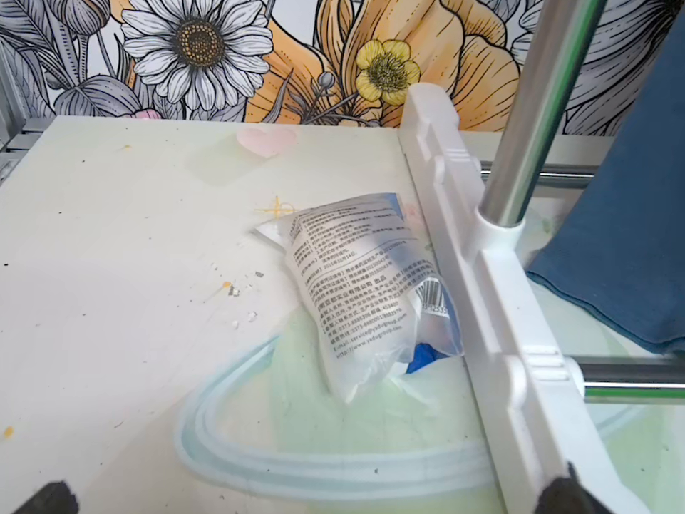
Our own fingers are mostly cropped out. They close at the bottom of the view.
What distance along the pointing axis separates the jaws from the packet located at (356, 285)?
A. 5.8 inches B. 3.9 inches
A.
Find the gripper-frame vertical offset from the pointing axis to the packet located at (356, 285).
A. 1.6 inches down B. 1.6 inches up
A.
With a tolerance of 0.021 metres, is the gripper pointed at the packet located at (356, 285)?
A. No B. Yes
A.
